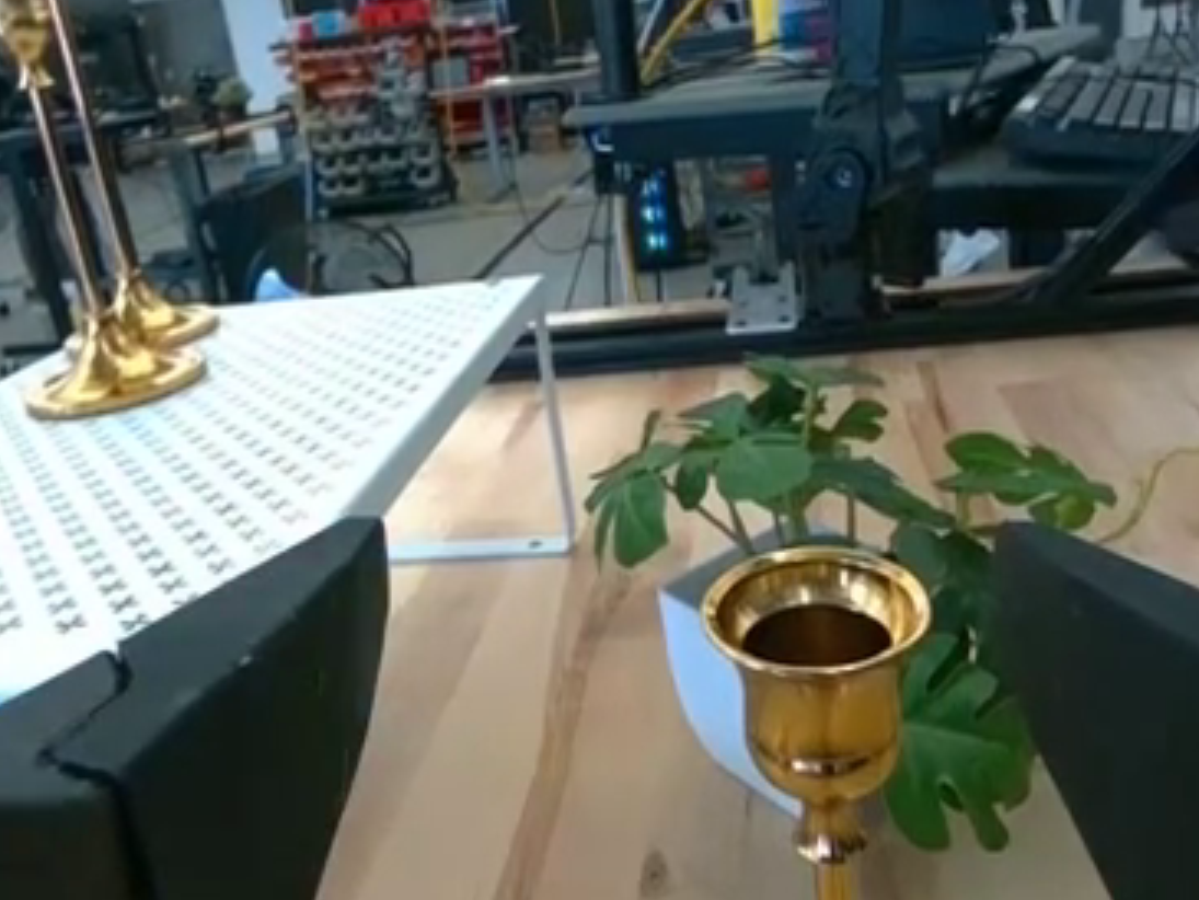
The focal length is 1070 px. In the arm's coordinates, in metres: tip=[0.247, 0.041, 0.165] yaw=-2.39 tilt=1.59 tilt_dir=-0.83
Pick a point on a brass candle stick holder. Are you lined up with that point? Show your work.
Brass candle stick holder: pixel (819, 612)
Where the gripper would land, going straight down: below the picture
Gap right in the picture ≈ 0.019 m
Gap up in the picture ≈ 0.041 m
Picture right, in the arm's axes = (cos(yaw), sin(yaw)) = (cos(-2.39), sin(-2.39)) = (-0.731, -0.683)
Picture up, in the arm's axes = (-sin(yaw), cos(yaw)) = (0.683, -0.731)
Move = gap right × picture right + gap up × picture up = 0.019 × (-0.731, -0.683) + 0.041 × (0.683, -0.731) = (0.014, -0.043) m
Target = tip + move = (0.247, 0.041) + (0.014, -0.043) = (0.261, -0.002) m
Length of the move = √(0.014² + (-0.043)²) = 0.045 m
Lined up (within 0.02 m)? 0.045 ≥ 0.02, so no
